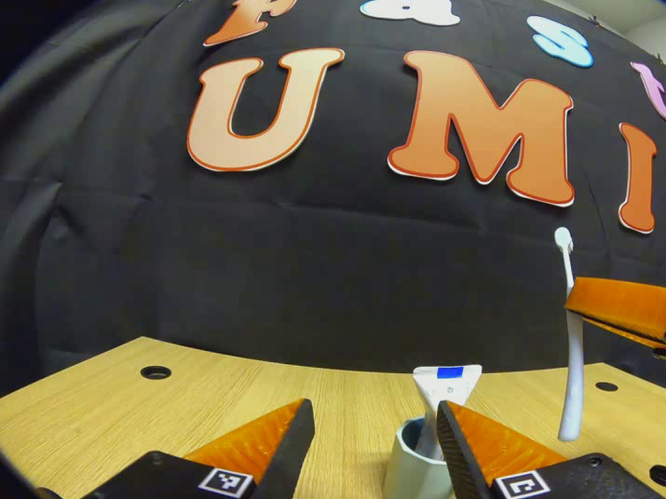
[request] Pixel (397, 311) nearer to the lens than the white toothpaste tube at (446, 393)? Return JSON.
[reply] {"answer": false}
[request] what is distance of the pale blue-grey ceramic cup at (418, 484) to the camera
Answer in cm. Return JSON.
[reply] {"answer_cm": 17.2}
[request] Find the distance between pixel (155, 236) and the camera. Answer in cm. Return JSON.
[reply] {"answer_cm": 62.4}
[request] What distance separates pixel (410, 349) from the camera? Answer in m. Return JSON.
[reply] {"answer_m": 0.563}
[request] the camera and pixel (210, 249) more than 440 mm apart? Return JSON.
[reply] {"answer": true}
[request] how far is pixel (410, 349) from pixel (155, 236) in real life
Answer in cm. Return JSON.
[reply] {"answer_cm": 64.9}
